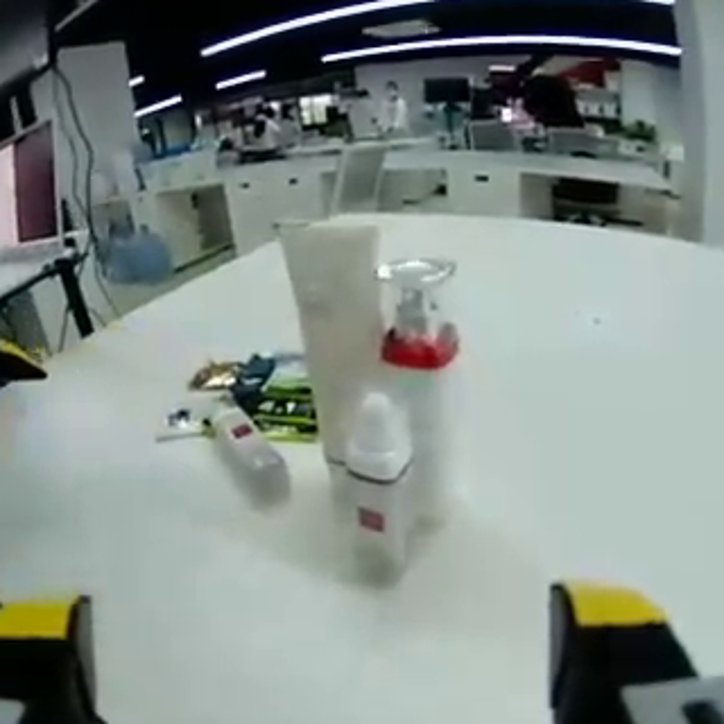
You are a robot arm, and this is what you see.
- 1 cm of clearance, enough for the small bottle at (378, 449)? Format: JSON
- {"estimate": false}
